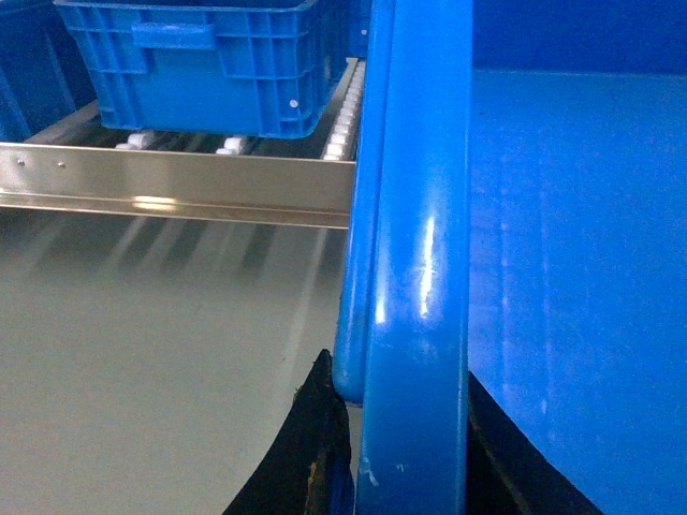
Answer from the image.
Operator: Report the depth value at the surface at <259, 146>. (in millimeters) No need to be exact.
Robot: 654 millimetres.
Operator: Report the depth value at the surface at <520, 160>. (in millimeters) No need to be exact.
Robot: 258 millimetres.
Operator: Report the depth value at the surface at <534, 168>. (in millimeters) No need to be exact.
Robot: 255 millimetres.
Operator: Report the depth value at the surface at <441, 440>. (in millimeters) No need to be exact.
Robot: 62 millimetres.
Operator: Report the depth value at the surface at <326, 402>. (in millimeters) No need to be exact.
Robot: 80 millimetres.
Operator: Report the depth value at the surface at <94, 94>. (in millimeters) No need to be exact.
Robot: 657 millimetres.
